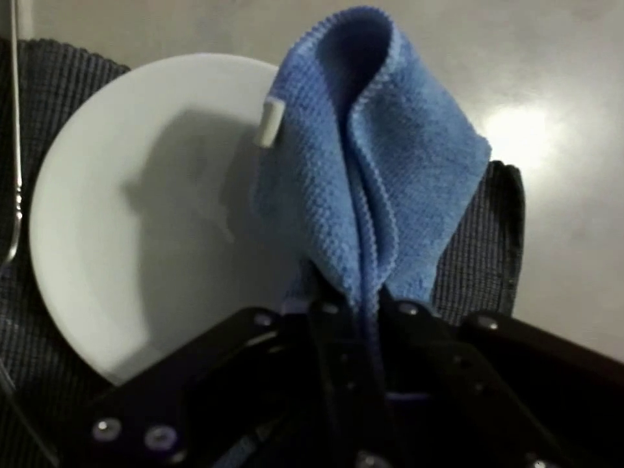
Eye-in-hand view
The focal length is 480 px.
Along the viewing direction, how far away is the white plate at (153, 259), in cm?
About 18.3 centimetres.

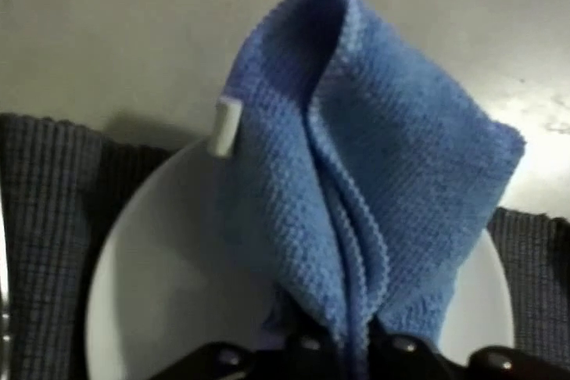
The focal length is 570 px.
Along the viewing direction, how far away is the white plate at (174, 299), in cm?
About 17.3 centimetres.

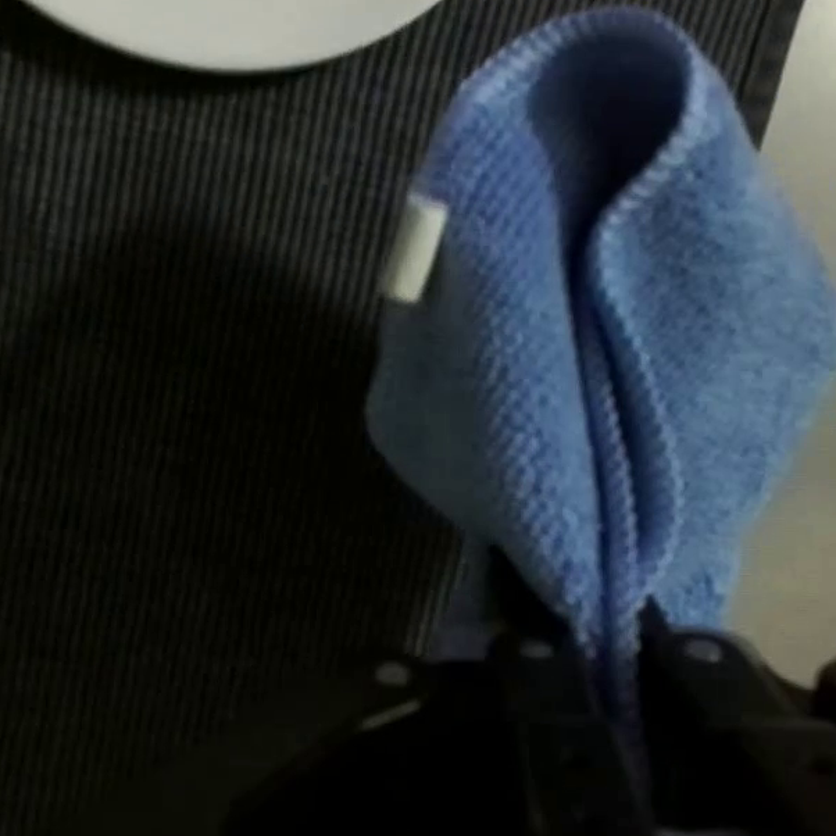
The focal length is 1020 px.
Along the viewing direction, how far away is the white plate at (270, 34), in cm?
About 20.1 centimetres.

